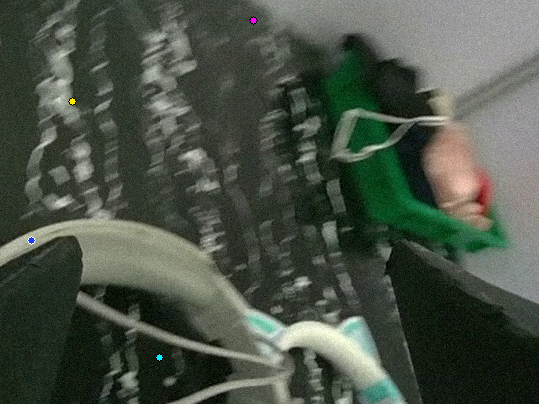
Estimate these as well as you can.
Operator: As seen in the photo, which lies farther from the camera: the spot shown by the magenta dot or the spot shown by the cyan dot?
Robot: spot shown by the magenta dot
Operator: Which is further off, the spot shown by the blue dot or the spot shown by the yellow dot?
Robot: spot shown by the yellow dot
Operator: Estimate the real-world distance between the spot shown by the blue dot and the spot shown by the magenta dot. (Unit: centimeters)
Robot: 49.6
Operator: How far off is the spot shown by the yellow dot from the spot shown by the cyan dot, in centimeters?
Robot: 18.8
